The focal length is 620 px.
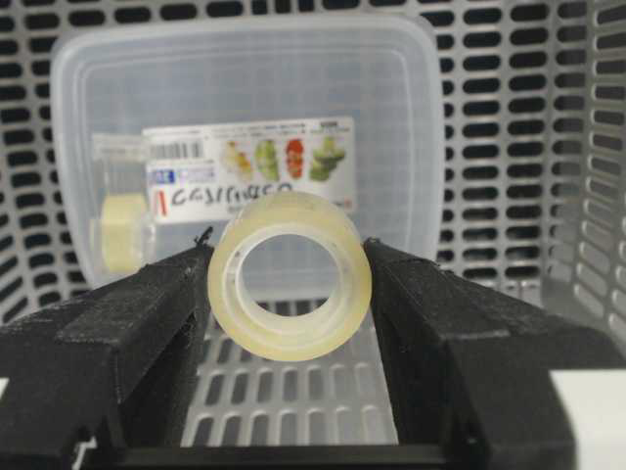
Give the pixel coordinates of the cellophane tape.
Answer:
[291,339]

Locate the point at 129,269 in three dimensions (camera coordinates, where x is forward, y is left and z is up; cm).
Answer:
(32.2, 8.9, -2.0)

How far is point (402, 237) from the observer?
0.35 meters

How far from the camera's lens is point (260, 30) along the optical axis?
1.054 ft

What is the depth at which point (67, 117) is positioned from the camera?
32.8 centimetres

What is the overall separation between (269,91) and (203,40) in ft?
0.14

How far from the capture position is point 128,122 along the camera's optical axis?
33.3 cm

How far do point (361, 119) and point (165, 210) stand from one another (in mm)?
117

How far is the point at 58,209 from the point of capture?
38.0cm

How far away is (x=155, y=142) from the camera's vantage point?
0.34 meters

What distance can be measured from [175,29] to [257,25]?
4.3 cm

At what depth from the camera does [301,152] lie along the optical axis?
335mm

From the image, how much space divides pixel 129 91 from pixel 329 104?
0.11 m

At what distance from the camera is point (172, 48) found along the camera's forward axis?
327mm

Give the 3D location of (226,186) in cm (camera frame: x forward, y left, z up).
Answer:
(34.1, 4.1, 2.4)
